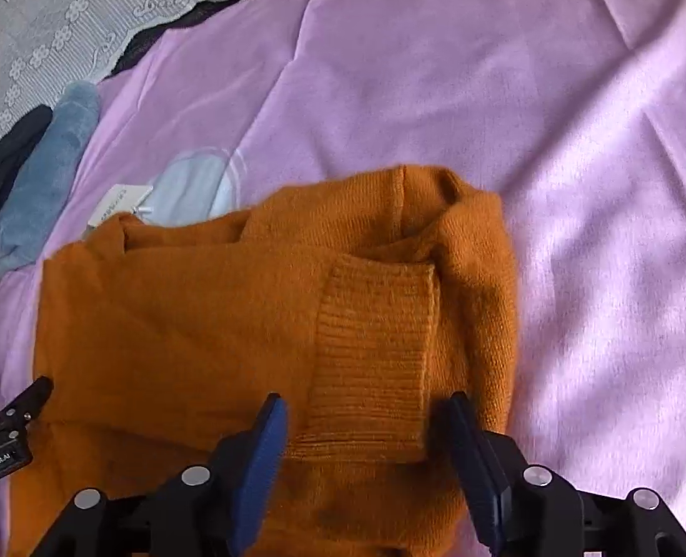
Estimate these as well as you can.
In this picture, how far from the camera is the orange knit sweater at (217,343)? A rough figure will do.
147 mm
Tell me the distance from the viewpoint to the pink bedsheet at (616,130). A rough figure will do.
137 mm
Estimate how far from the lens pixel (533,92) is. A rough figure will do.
172 mm
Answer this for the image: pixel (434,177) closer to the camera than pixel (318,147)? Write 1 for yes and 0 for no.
1
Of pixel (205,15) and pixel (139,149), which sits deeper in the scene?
pixel (205,15)
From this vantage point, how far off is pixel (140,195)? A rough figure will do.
274 mm
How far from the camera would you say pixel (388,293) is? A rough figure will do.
123 mm
